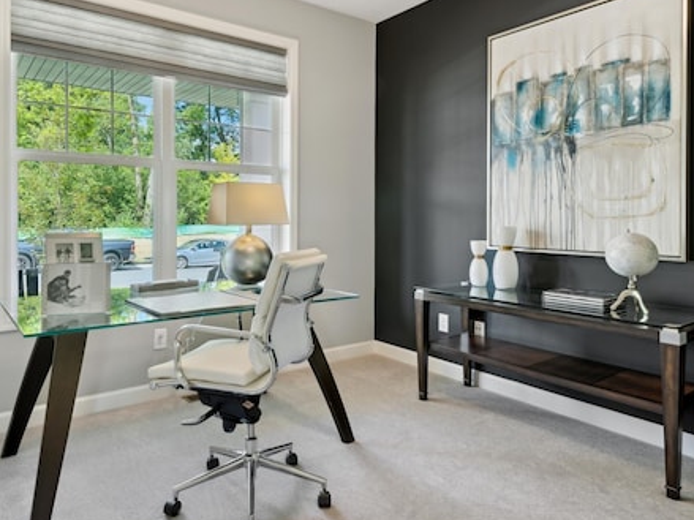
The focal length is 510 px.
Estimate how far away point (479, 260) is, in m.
3.043
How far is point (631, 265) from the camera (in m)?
2.275
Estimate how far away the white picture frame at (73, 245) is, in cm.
203.9
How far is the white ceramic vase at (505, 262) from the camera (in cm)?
293.6
